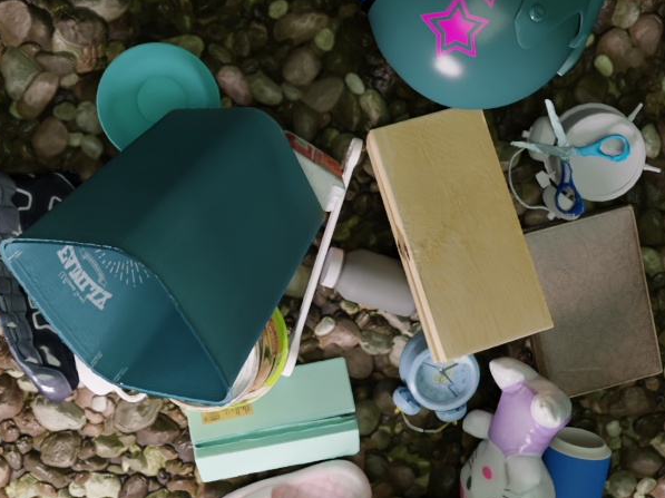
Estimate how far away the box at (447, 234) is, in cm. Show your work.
Opposite edges: (421, 116), (493, 347)
True size ≈ 25.2 cm
Apparent size = √((493 - 421)² + (347 - 116)²) = 242 px
Focal length ≈ 1020 px
Distance = focal length × true size / apparent size = 1020 × 25.2 / 242 = 106.2 cm
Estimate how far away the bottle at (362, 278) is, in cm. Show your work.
Opposite edges: (320, 280), (415, 307)
True size ≈ 10.9 cm
Apparent size = √((415 - 320)² + (307 - 280)²) = 99 px
Distance = focal length × true size / apparent size = 1020 × 10.9 / 99 = 112.3 cm
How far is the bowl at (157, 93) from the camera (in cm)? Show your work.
Opposite edges: (98, 119), (209, 70)
True size ≈ 12.5 cm
Apparent size = √((209 - 98)² + (119 - 70)²) = 121 px
Distance = focal length × true size / apparent size = 1020 × 12.5 / 121 = 105.4 cm
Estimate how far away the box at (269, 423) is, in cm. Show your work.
Opposite edges: (190, 435), (355, 405)
True size ≈ 19.1 cm
Apparent size = √((355 - 190)² + (435 - 405)²) = 168 px
Distance = focal length × true size / apparent size = 1020 × 19.1 / 168 = 116.0 cm
